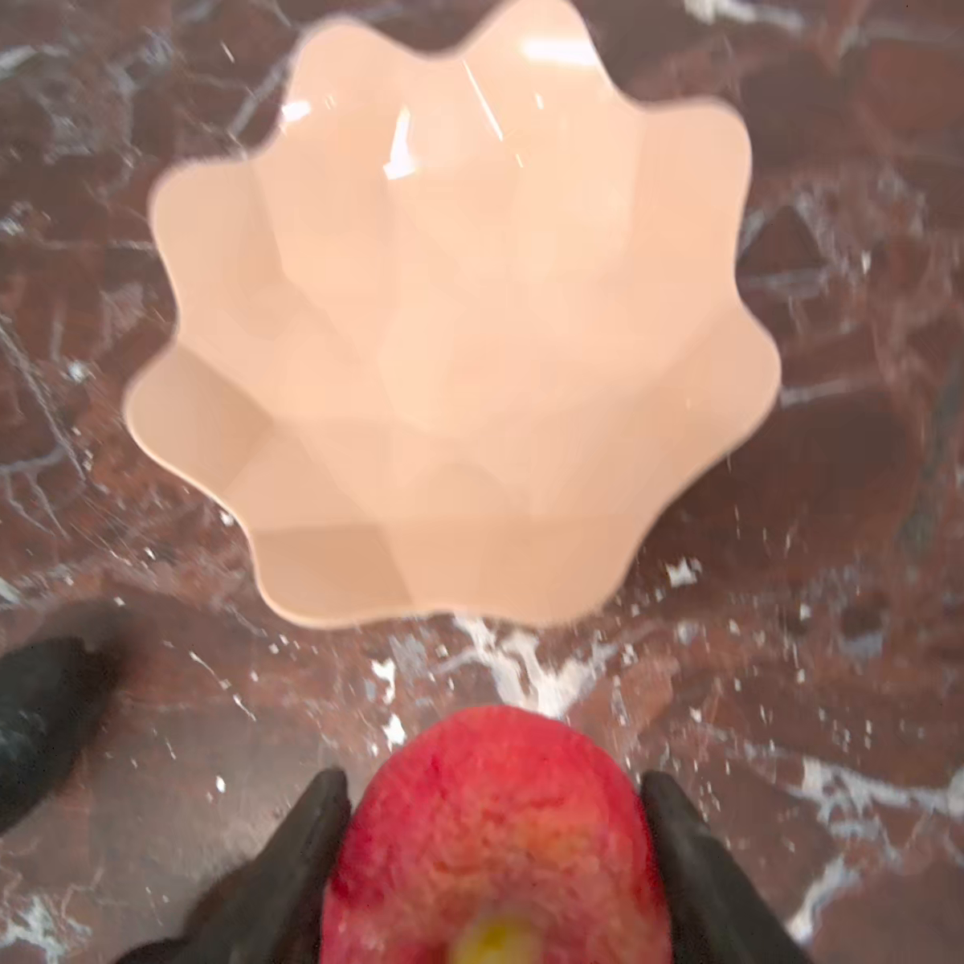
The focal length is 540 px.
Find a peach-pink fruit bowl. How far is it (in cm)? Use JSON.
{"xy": [470, 356], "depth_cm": 26.5}
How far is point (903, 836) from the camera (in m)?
0.210
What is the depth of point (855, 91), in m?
0.275
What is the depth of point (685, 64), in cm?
29.0
